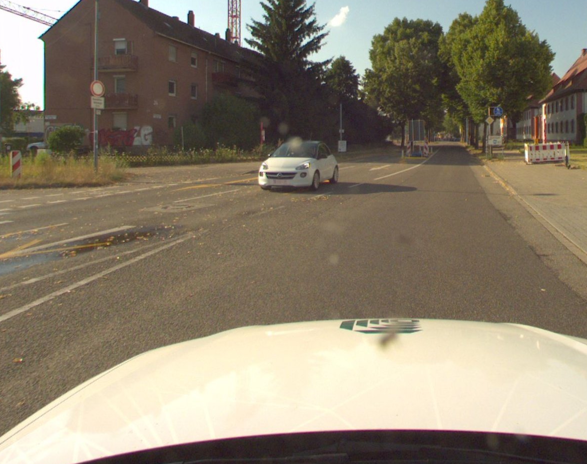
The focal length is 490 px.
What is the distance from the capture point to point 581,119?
50.5 m

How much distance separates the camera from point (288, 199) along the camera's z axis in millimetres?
12441

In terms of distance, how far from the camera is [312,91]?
141 ft

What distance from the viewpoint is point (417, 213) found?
32.6 ft

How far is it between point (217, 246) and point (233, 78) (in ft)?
140

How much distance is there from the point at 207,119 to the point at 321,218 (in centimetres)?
3312

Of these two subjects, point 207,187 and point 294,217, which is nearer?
point 294,217

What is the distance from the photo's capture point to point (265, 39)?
1678 inches

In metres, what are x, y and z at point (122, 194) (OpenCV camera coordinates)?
(-4.76, -1.14, 14.85)

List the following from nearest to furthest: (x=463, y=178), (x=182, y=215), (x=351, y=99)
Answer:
1. (x=182, y=215)
2. (x=463, y=178)
3. (x=351, y=99)

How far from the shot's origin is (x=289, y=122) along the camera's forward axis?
4272cm

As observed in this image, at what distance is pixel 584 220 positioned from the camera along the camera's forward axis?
8.52 meters

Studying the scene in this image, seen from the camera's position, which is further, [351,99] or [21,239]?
[351,99]

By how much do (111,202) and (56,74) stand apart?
31.8 metres

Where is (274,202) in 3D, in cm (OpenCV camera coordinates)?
(-40, -73, 1202)

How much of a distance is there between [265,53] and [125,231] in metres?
37.1

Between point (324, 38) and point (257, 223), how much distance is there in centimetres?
3890

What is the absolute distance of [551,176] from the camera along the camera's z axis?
1750 centimetres

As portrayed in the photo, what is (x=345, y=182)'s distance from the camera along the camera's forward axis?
1689cm

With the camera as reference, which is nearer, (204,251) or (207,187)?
(204,251)

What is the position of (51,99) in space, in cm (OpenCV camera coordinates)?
(-1847, -1029, 4001)

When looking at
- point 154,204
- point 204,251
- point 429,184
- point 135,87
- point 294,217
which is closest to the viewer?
point 204,251

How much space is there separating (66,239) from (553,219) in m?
8.43
